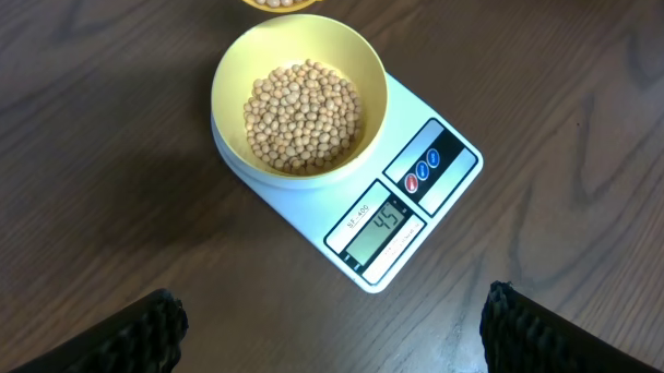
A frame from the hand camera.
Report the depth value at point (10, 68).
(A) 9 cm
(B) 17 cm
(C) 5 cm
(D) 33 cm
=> D
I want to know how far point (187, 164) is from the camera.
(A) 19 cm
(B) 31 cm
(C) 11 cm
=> B
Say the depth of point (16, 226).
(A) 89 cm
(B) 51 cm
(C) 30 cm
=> C
